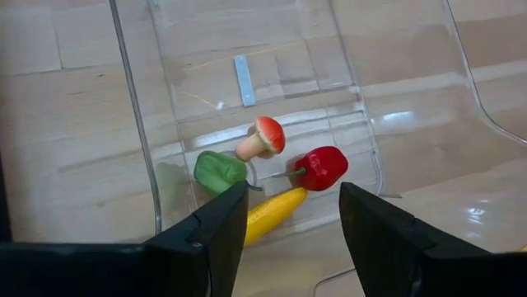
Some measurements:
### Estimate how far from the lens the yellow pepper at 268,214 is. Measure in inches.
7.1

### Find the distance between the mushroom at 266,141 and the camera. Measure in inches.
7.2

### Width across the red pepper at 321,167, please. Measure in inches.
1.5

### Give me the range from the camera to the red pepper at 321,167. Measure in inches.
7.3

